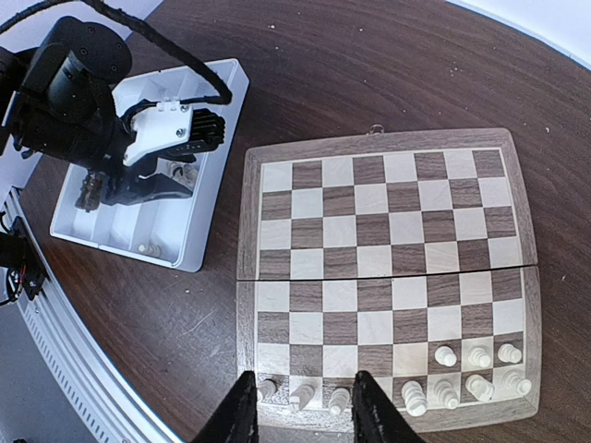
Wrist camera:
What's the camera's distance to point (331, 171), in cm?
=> 30.5 centimeters
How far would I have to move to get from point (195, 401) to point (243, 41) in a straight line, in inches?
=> 19.6 inches
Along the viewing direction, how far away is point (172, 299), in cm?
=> 33.6 centimeters
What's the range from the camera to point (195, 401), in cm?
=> 29.6 centimeters
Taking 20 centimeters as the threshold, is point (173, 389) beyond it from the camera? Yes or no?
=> yes
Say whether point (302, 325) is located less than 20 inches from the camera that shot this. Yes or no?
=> yes
